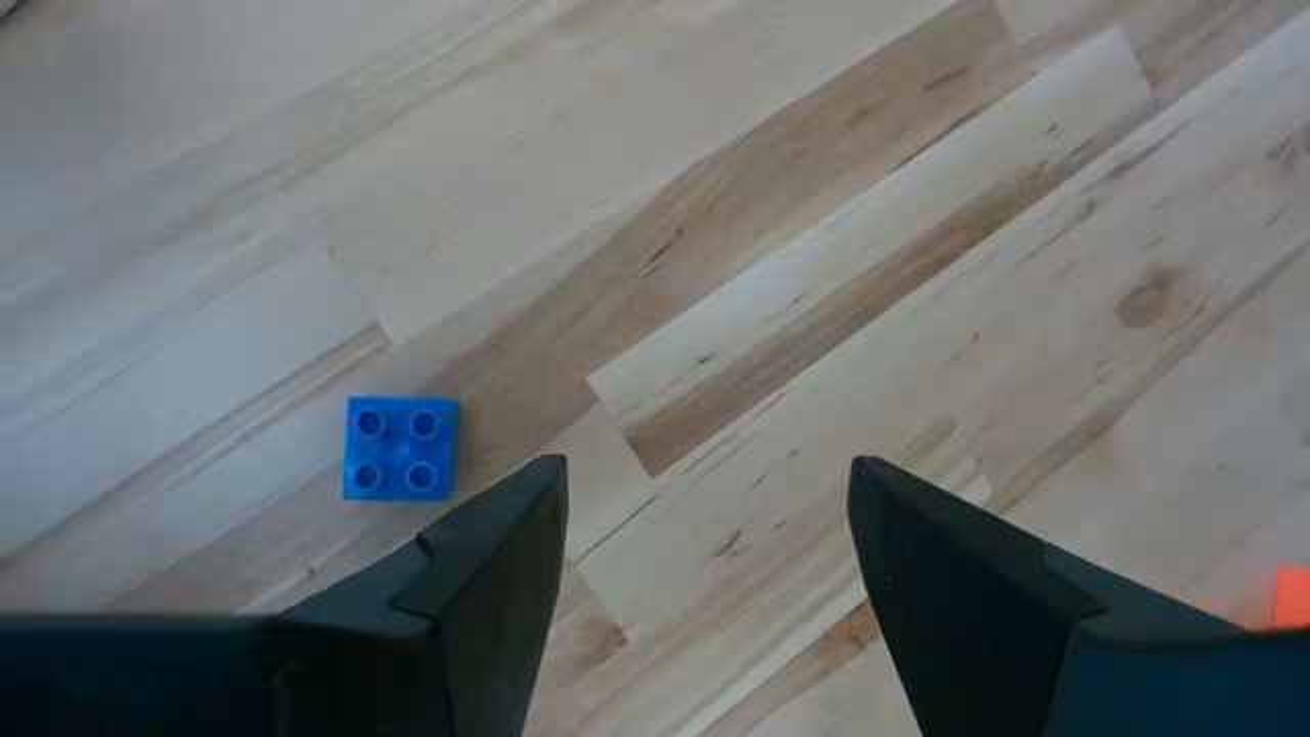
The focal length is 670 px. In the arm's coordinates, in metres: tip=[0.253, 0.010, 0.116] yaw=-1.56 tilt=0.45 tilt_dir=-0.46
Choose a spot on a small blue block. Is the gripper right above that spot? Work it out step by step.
Small blue block: pixel (402, 430)
Spot straight below the gripper: (614, 445)
Error right in the image: about -0.068 m
Error up in the image: about 0.007 m
Image right, in the arm's axes = (cos(yaw), sin(yaw)) = (cos(-1.56), sin(-1.56)) = (0.011, -1.000)
Image up, in the arm's axes = (-sin(yaw), cos(yaw)) = (1.000, 0.011)
Move = error right * image right + error up * image up = -0.068 * (0.011, -1.000) + 0.007 * (1.000, 0.011) = (0.006, 0.068) m
Goal = tip + move = (0.253, 0.010) + (0.006, 0.068) = (0.259, 0.078) m
Length of the move = sqrt(0.006^2 + 0.068^2) = 0.068 m
Lined up (within 0.02 m)? 0.068 >= 0.02, so no
